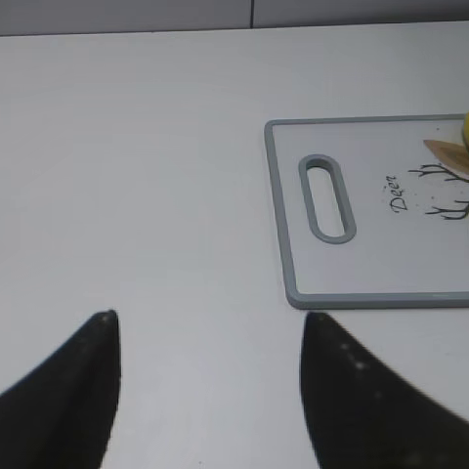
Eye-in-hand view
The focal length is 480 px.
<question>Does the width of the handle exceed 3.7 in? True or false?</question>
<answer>False</answer>
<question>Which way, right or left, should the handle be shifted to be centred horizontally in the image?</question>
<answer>Left</answer>
